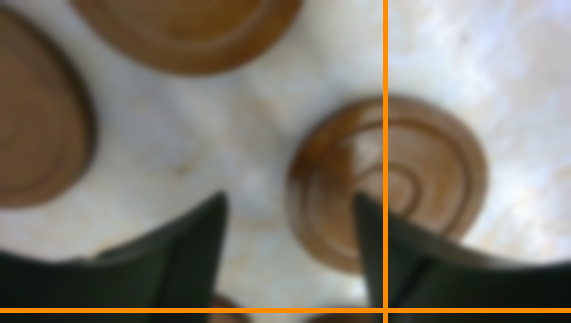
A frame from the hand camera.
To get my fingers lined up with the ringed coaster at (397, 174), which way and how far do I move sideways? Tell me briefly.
I'd say 0.058m to the right.

